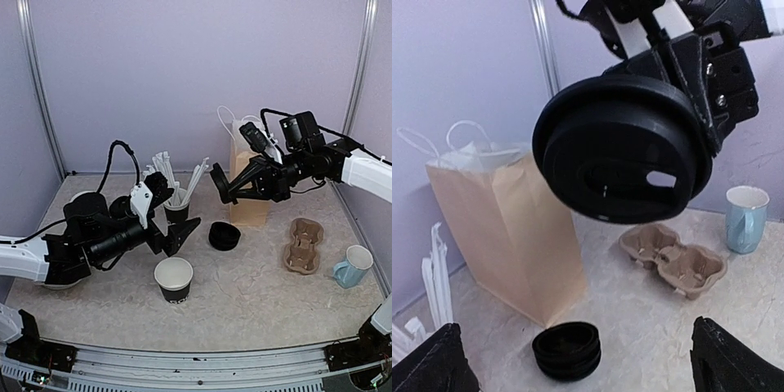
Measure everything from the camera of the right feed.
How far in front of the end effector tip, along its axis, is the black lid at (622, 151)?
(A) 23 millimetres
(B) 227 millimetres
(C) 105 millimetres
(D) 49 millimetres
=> (D) 49 millimetres
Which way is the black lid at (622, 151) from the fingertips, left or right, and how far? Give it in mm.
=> 19 millimetres to the right.
